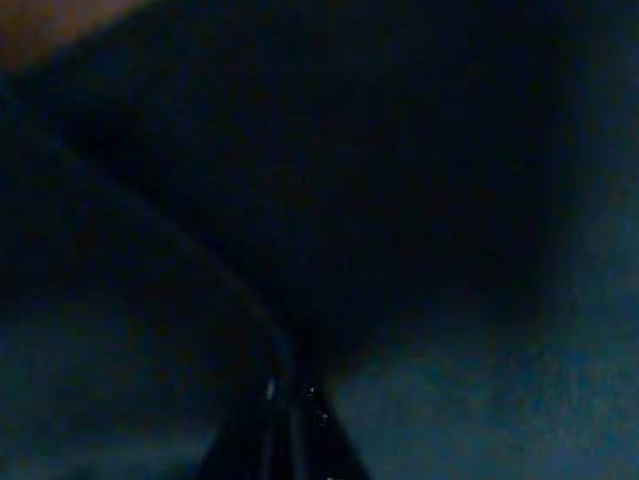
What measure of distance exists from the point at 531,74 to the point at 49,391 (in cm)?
12.4

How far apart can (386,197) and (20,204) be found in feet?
0.262

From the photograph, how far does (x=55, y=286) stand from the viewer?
124mm

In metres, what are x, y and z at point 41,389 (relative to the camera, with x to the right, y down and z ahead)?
(-0.067, 0.036, 0.134)

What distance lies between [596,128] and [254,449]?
0.071 m

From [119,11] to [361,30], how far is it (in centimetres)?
4.3

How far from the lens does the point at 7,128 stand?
115mm

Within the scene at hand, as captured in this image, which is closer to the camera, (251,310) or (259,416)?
(259,416)

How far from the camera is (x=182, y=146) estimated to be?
4.25 inches

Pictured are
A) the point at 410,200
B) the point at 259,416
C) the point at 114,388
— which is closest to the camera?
the point at 259,416

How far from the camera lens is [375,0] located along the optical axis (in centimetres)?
9.3

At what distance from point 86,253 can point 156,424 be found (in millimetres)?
41

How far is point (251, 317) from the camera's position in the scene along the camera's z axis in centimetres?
11.4

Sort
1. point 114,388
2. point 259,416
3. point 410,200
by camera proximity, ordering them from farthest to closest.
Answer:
point 114,388, point 410,200, point 259,416

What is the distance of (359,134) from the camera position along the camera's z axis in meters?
0.101

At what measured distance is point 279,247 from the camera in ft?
0.359

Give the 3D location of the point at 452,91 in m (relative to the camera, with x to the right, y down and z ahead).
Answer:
(0.022, -0.025, 0.095)

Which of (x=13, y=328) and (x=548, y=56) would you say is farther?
(x=13, y=328)

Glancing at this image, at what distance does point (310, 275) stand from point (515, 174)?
0.041m

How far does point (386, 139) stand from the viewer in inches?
3.93

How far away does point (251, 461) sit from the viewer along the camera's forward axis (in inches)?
2.65

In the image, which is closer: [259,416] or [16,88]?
[259,416]

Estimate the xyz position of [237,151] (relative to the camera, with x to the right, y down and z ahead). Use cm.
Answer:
(-1.6, -1.7, 10.6)
